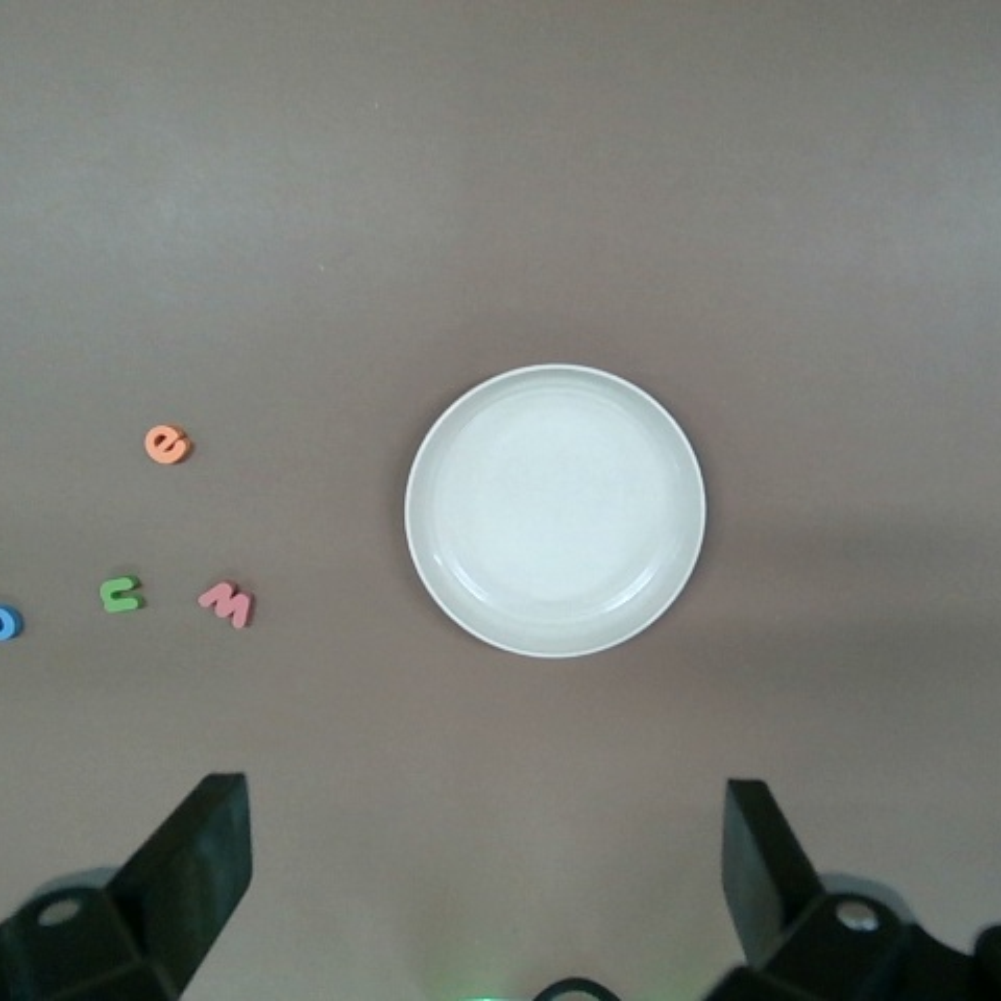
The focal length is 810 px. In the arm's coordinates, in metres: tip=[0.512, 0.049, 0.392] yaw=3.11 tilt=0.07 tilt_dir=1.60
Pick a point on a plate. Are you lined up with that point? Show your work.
Plate: at (553, 509)
Going straight down, the gripper lands at: (523, 486)
Gap right in the image ~ 0.022 m
Gap up in the image ~ -0.017 m
Image right, in the arm's axes = (cos(yaw), sin(yaw)) = (cos(3.11), sin(3.11)) = (-1.000, 0.032)
Image up, in the arm's axes = (-sin(yaw), cos(yaw)) = (-0.032, -1.000)
Move = gap right * image right + gap up * image up = 0.022 * (-1.000, 0.032) + (-0.017) * (-0.032, -1.000) = (-0.021, 0.018) m
Target = tip + move = (0.512, 0.049) + (-0.021, 0.018) = (0.491, 0.067) m
Length of the move = sqrt((-0.021)**2 + 0.018**2) = 0.028 m
Lined up (within 0.02 m)? 0.028 >= 0.02, so no
